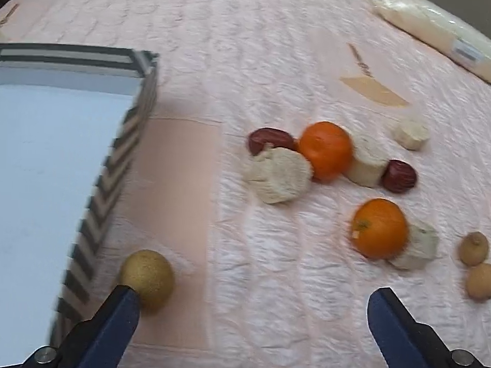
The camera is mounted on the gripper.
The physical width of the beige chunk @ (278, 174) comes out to 3 centimeters.
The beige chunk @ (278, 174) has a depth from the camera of 16 centimeters.
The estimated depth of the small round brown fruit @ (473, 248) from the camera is 18 centimeters.
